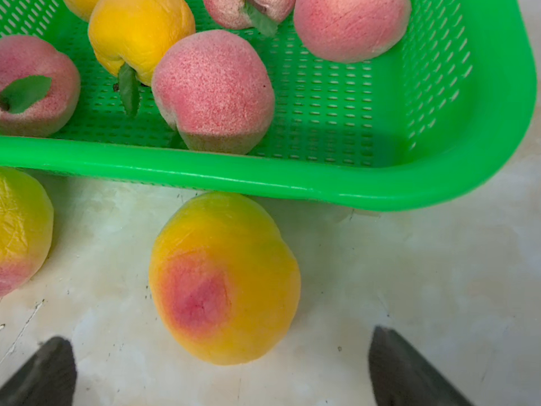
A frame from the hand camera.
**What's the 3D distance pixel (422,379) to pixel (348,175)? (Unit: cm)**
Just about 8.1 centimetres.

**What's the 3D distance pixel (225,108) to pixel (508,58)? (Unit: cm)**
Just about 13.4 centimetres.

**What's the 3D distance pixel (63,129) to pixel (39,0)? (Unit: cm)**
Just about 13.0 centimetres.

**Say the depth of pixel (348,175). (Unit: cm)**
Roughly 15.6 centimetres.

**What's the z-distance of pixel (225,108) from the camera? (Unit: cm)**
It's about 21.1 centimetres away.

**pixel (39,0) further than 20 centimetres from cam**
yep

